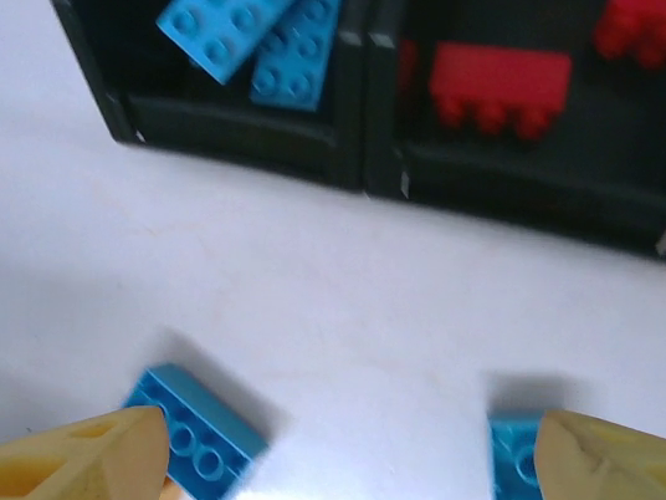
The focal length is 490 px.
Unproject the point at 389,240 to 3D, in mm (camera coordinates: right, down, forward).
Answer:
(25, -4, 218)

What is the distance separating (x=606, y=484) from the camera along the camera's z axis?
69mm

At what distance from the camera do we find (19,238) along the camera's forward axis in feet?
0.889

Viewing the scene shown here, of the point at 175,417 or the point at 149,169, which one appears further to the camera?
the point at 149,169

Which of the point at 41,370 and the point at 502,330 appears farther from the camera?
the point at 41,370

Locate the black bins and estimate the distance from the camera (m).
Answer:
(250, 147), 0.200 m

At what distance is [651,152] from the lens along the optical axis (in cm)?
19.1

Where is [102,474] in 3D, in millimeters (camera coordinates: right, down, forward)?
(-34, 33, 72)

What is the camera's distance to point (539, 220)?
17.2cm

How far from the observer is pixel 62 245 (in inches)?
10.35

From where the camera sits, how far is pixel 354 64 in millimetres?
153

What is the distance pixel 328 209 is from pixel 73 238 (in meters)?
0.141

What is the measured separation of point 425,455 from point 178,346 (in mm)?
127

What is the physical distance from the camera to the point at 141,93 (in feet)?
0.684

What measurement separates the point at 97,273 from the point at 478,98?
0.204 metres

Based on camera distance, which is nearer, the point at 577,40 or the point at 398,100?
the point at 398,100

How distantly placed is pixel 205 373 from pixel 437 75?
16.9 cm

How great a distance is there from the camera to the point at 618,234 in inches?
6.45
